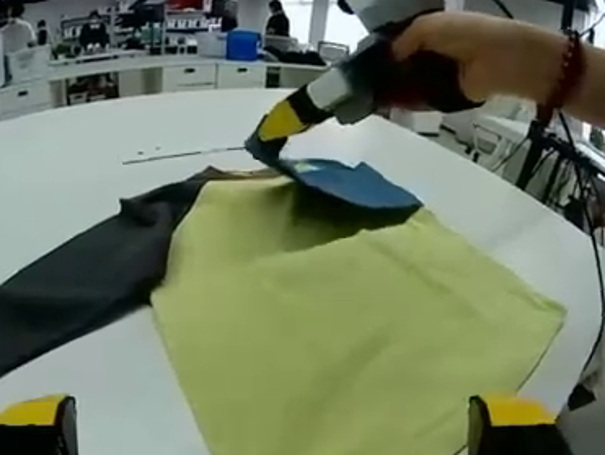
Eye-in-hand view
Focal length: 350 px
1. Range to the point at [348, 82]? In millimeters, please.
222 millimeters.
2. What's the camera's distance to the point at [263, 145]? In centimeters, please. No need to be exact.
28 centimeters.
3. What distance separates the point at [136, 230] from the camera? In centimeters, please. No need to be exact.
31 centimeters.
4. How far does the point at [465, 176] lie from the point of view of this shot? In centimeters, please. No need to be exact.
64 centimeters.
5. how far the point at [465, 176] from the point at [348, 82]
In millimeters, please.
513 millimeters.
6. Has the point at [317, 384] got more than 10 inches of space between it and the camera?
No.
